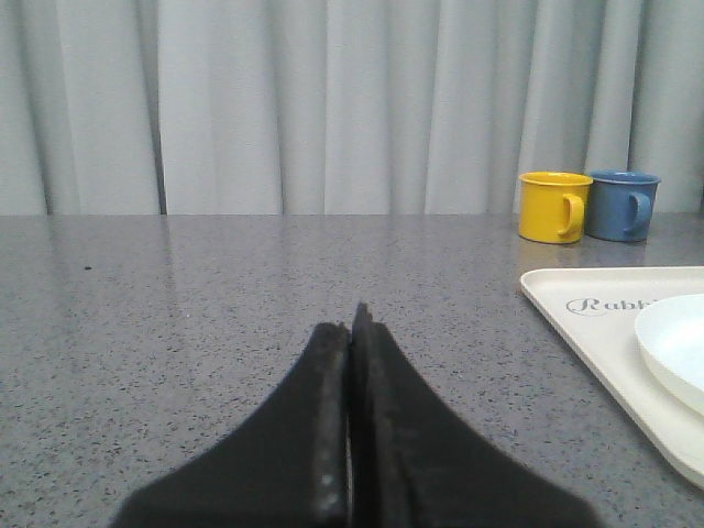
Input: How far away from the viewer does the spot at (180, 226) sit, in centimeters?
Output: 66.3 cm
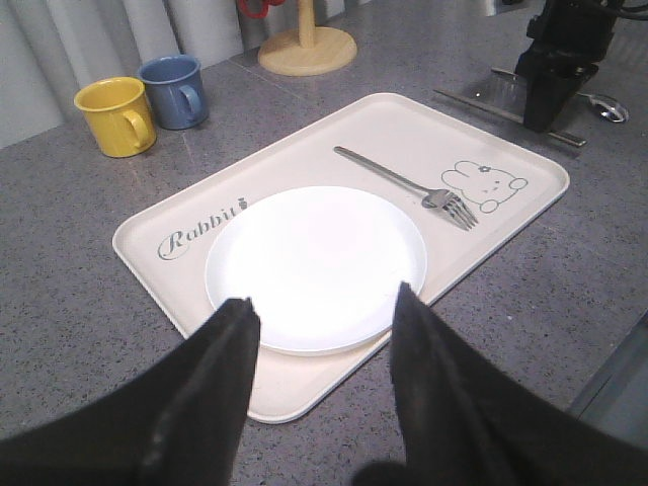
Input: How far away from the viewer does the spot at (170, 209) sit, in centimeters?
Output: 49.8 cm
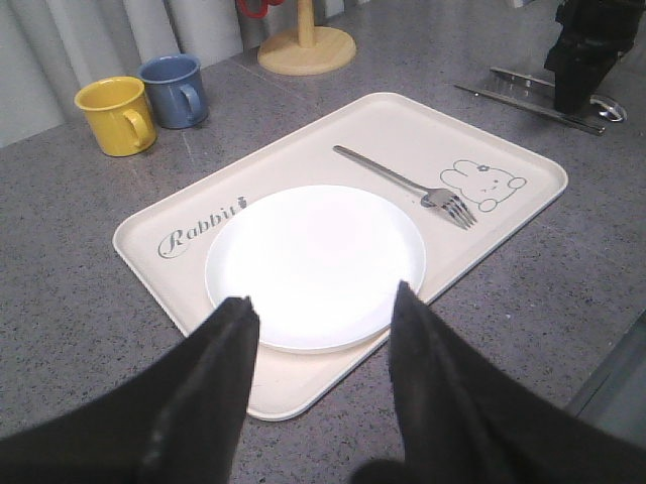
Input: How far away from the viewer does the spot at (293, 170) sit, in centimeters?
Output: 53.4 cm
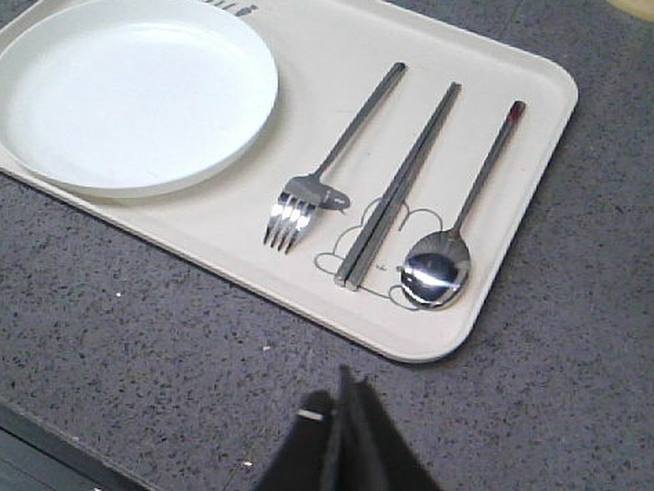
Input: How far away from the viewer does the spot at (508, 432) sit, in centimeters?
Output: 33.9 cm
